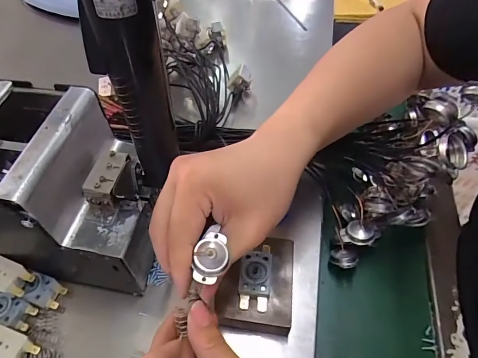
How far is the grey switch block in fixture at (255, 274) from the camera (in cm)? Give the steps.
Edges: (263, 244), (259, 312)
Real span ~ 5.7 cm
Span in pixels = sqrt((263 - 259)**2 + (312 - 244)**2) = 68 px
Focal length ~ 350 px
Distance from the camera = focal length * real span / span in pixels = 350 * 5.7 / 68 = 29.3 cm
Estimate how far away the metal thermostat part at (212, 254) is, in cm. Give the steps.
Edges: (212, 225), (212, 285)
Real span ~ 4.1 cm
Span in pixels = 285 - 225 = 60 px
Distance from the camera = focal length * real span / span in pixels = 350 * 4.1 / 60 = 23.9 cm
